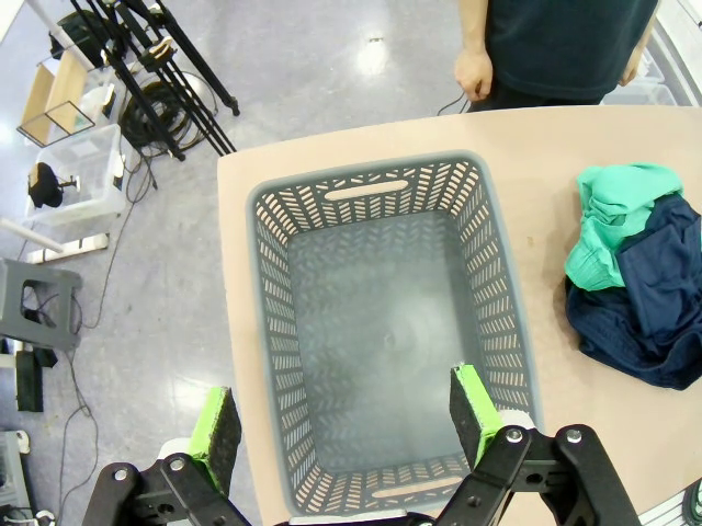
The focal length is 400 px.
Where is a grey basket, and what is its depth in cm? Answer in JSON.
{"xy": [386, 287], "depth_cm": 44.4}
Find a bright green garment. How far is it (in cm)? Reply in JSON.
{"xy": [618, 194], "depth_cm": 34.8}
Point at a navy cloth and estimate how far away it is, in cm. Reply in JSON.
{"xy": [642, 328], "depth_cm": 34.9}
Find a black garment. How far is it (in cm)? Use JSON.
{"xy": [552, 48], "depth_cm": 56.4}
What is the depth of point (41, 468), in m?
1.236
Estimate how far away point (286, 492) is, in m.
0.292
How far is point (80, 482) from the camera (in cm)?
121.8
